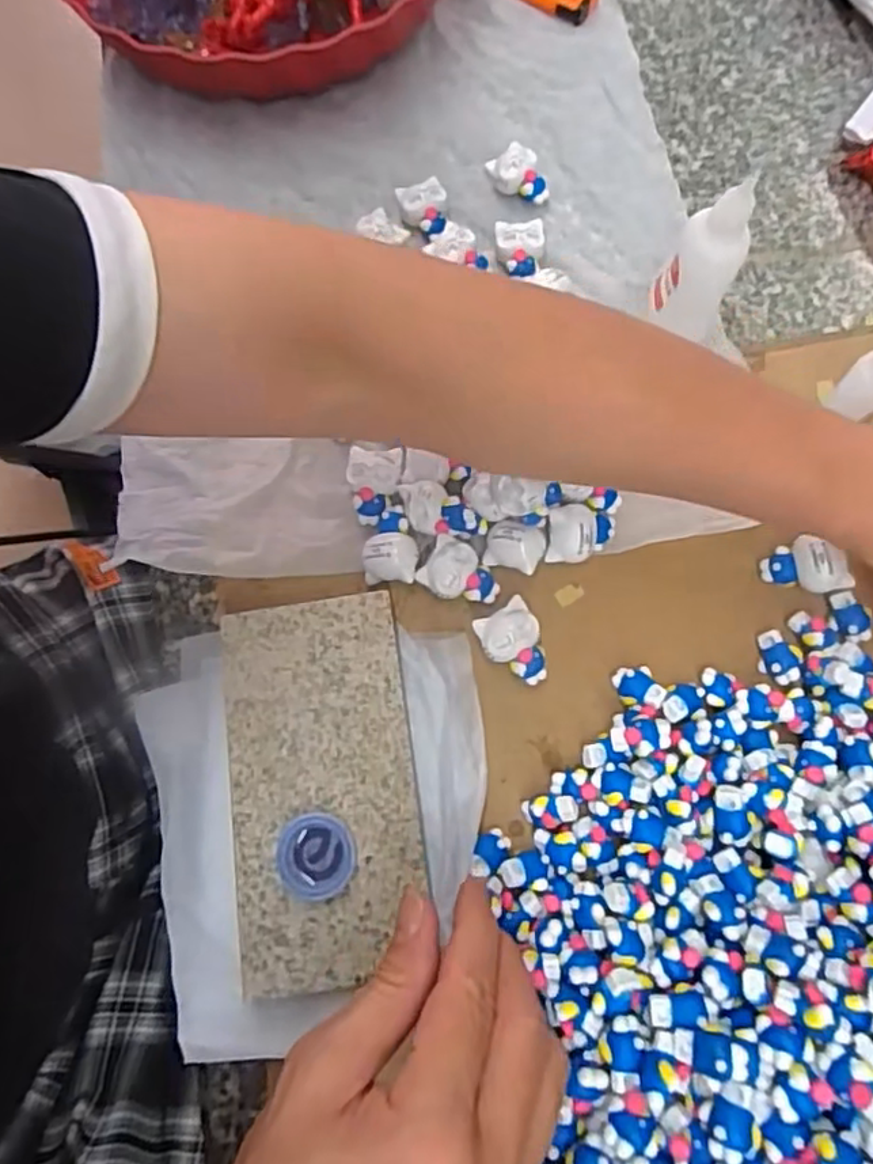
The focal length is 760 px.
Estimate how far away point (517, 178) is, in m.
0.406
